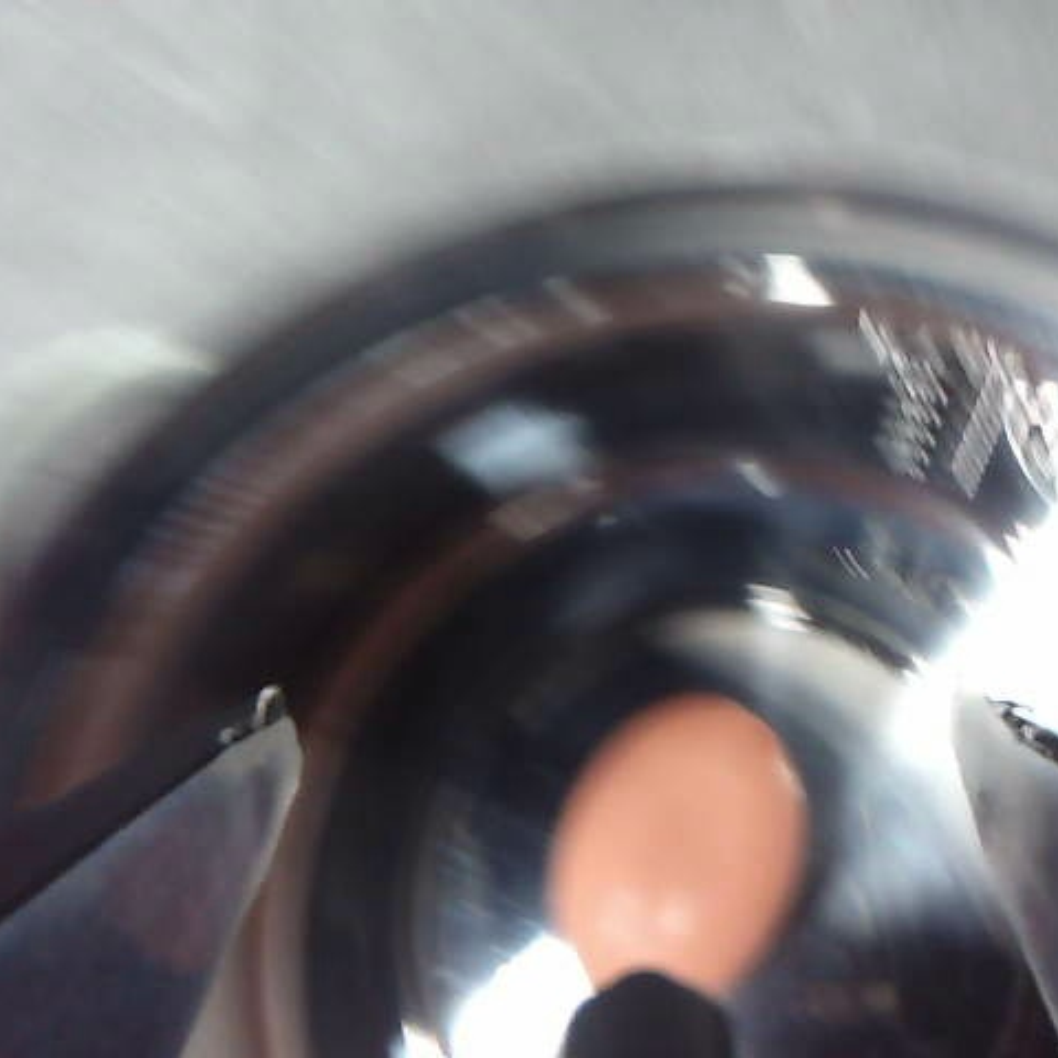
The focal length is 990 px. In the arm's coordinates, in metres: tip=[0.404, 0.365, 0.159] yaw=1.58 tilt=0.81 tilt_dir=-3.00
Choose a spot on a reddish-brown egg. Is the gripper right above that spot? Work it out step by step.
Reddish-brown egg: pixel (679, 838)
Going straight down, the gripper lands at: (661, 781)
Gap right in the picture ≈ 0.003 m
Gap up in the picture ≈ -0.010 m
Picture right, in the arm's axes = (cos(yaw), sin(yaw)) = (cos(1.58), sin(1.58)) = (-0.009, 1.000)
Picture up, in the arm's axes = (-sin(yaw), cos(yaw)) = (-1.000, -0.009)
Move = gap right × picture right + gap up × picture up = 0.003 × (-0.009, 1.000) + (-0.010) × (-1.000, -0.009) = (0.010, 0.003) m
Goal = tip + move = (0.404, 0.365) + (0.010, 0.003) = (0.414, 0.368) m
Distance to move = √(0.010² + 0.003²) = 0.010 m
Lined up (within 0.02 m)? 0.010 < 0.02, so yes
